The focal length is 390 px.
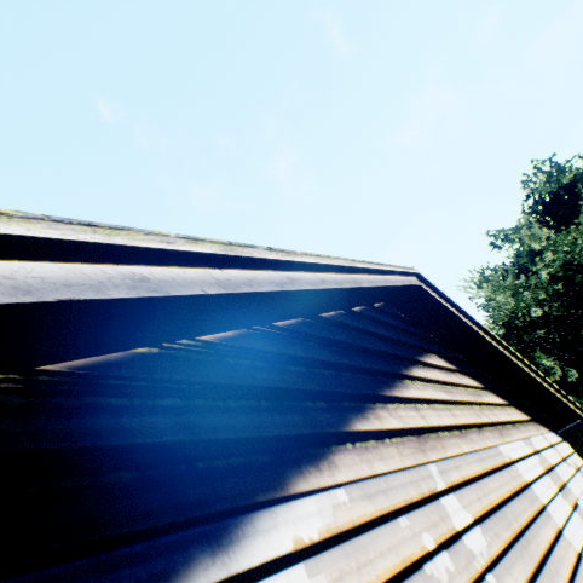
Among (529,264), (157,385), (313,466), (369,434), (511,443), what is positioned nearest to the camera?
(157,385)

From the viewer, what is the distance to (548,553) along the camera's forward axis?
3.27m

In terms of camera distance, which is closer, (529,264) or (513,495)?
(513,495)

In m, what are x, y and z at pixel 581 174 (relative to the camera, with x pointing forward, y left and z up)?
(60.31, -43.65, 17.31)

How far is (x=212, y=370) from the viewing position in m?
1.95

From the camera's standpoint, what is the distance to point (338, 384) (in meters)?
2.79

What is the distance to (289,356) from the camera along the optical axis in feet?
8.49

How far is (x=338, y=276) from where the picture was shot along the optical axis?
2757mm

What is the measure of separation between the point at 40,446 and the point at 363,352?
281 centimetres

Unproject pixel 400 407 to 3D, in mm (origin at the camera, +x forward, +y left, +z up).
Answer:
(3281, -936, -1002)

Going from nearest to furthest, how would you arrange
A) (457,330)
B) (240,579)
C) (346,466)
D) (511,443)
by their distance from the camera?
(240,579) → (346,466) → (511,443) → (457,330)

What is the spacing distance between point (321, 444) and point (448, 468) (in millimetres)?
1544

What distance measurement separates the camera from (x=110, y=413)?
1396 mm

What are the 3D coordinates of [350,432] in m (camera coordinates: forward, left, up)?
(2.44, -0.38, -0.91)

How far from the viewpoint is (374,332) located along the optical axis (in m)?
4.20

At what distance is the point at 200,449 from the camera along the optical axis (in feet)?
5.10

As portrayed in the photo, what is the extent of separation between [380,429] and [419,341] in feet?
9.02

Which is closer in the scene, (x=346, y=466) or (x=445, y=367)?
(x=346, y=466)

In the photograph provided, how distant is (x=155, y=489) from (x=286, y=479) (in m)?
0.67

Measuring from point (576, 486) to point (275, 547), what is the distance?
20.8ft

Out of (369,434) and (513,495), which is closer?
(369,434)

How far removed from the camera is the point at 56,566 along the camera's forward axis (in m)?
0.97

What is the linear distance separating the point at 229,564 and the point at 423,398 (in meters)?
2.96
